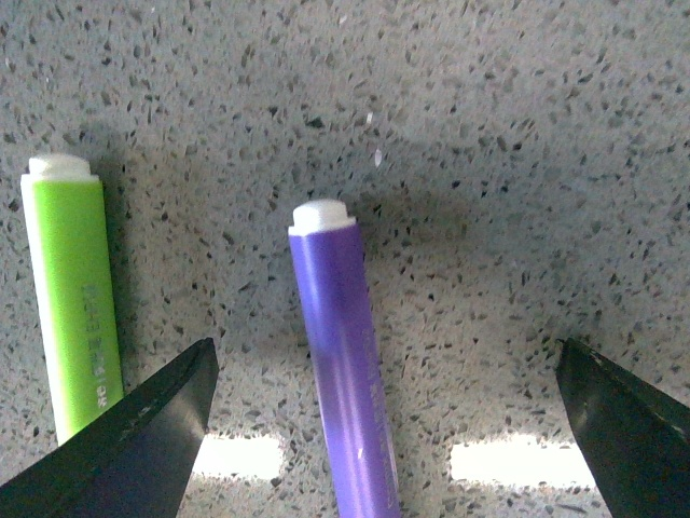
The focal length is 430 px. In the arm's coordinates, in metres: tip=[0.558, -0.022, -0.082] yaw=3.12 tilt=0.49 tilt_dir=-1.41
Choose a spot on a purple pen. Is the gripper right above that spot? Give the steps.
Purple pen: at (327, 248)
Spot straight below the gripper: (382, 356)
Gap right in the picture ≈ -0.013 m
Gap up in the picture ≈ 0.025 m
Picture right, in the arm's axes = (cos(yaw), sin(yaw)) = (cos(3.12), sin(3.12)) = (-1.000, 0.022)
Picture up, in the arm's axes = (-sin(yaw), cos(yaw)) = (-0.022, -1.000)
Move = gap right · picture right + gap up · picture up = -0.013 · (-1.000, 0.022) + 0.025 · (-0.022, -1.000) = (0.012, -0.025) m
Target = tip + move = (0.558, -0.022) + (0.012, -0.025) = (0.570, -0.047) m
Length of the move = √(0.012² + (-0.025)²) = 0.028 m
Lined up (within 0.02 m)? 0.028 ≥ 0.02, so no
